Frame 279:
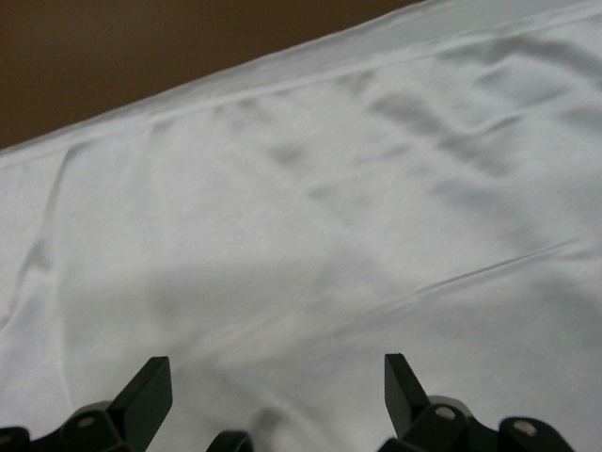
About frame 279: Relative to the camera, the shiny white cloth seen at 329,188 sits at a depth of 234 millimeters.
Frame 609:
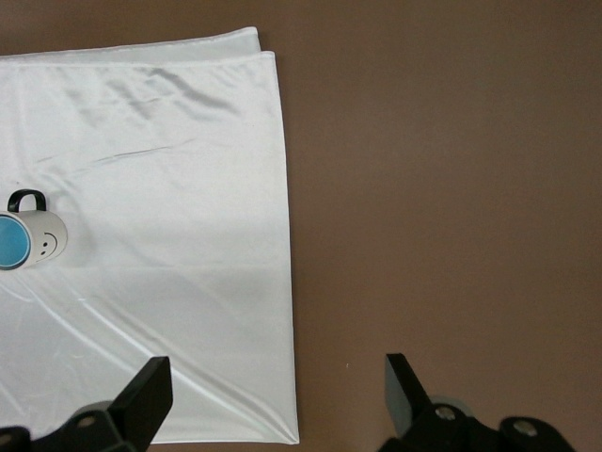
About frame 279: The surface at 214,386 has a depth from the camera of 242 millimeters.
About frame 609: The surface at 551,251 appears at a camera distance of 601 millimeters.
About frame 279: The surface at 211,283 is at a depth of 244 millimeters.
